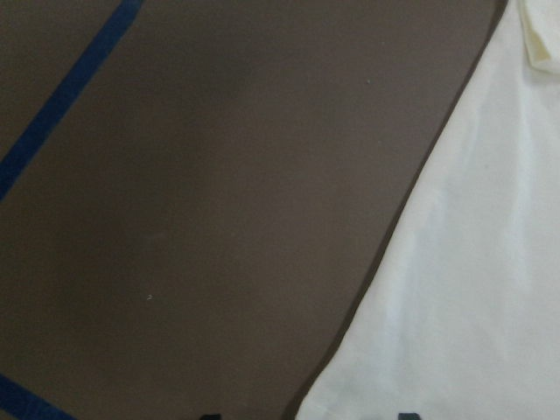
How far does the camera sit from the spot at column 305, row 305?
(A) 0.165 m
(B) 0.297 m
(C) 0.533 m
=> A
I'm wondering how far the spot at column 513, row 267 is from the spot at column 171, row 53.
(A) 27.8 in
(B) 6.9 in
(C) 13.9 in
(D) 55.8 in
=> B
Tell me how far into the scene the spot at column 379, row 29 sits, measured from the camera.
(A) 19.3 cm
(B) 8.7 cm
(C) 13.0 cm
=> A
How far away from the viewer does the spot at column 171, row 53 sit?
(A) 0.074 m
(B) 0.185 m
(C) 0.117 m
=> B
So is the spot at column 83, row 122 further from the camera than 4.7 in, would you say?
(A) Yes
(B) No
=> A
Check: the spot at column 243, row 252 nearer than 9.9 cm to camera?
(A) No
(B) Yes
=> A
